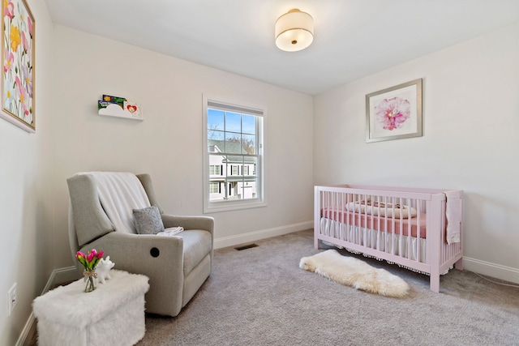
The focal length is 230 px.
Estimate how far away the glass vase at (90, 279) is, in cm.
125.3
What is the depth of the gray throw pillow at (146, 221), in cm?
189.2
